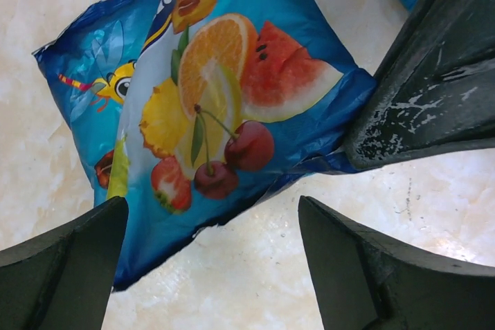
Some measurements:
Q1. distance left right from fingers to the blue candy bag at (251,89) in cm?
A1. Estimate: 1.4 cm to the right.

